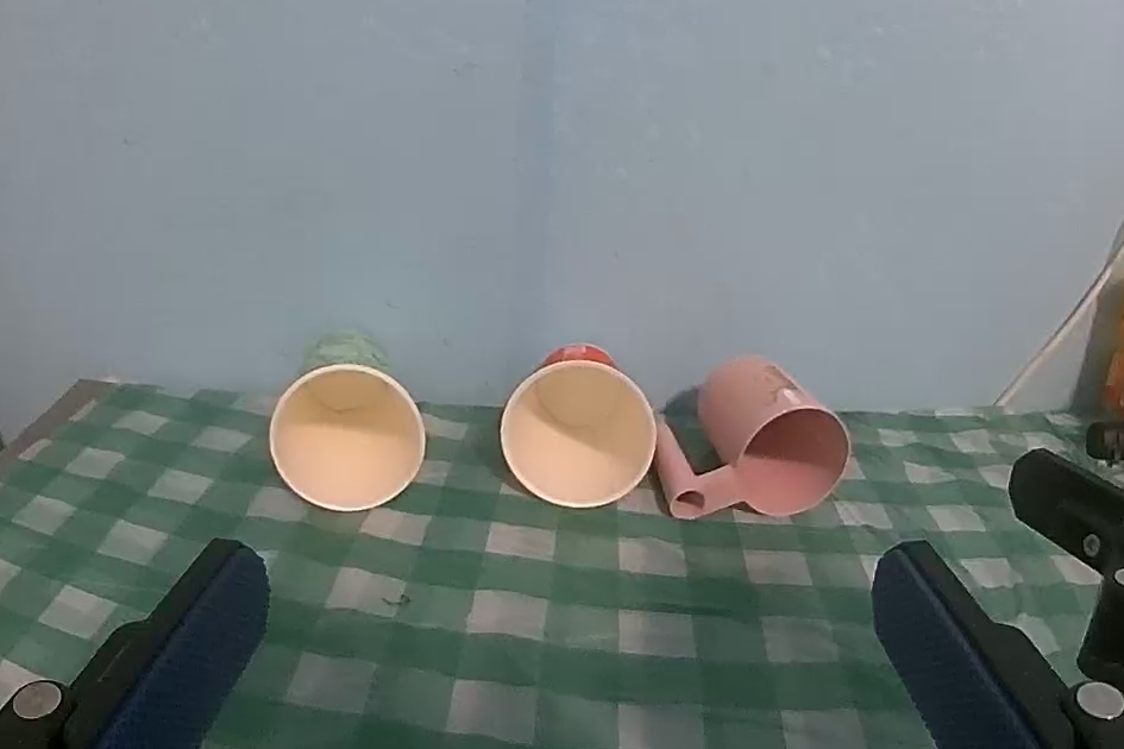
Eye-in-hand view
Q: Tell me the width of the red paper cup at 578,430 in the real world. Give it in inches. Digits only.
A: 3.6
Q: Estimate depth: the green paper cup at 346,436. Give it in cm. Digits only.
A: 42.5
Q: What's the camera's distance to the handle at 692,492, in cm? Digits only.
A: 41.6
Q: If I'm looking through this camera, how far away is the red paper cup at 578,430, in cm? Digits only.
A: 44.0
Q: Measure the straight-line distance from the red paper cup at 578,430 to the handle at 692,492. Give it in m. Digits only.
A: 0.078
